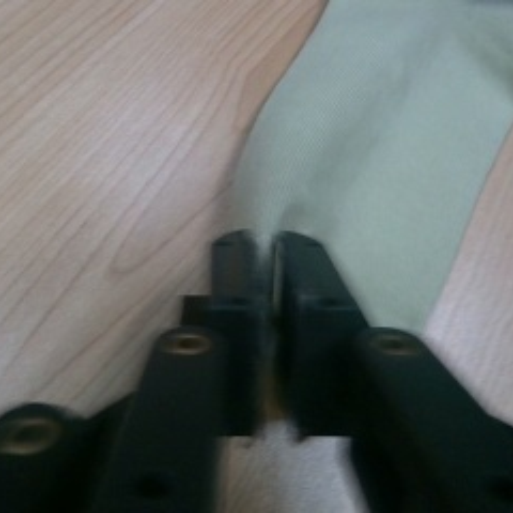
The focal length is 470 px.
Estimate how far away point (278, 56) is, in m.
0.158
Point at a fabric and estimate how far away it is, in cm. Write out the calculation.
Pixel: (413, 80)
Edges: (298, 56), (486, 174)
Size in the image = sqrt((486 - 298)**2 + (174 - 56)**2) = 222 px
Real size ~ 7.1 cm
Depth = focal length * real size / size in the image = 470 * 7.1 / 222 = 15.0 cm
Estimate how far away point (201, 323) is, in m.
0.080
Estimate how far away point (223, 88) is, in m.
0.150
